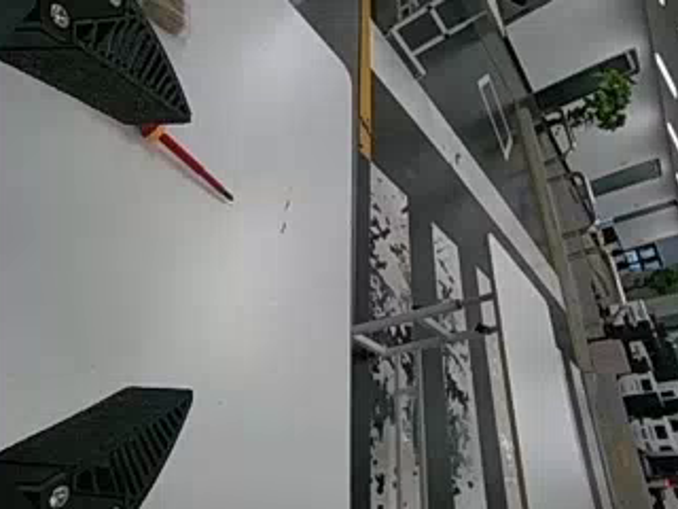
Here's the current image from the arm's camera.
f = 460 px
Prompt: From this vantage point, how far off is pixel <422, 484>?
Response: 1894 mm.

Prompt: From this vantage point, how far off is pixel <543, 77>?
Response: 7465 mm.

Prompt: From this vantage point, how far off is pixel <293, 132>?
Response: 658 mm.

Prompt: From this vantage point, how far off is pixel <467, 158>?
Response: 4193 mm.

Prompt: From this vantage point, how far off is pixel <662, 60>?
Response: 6853 mm.

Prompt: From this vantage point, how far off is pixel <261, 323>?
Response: 497 mm.

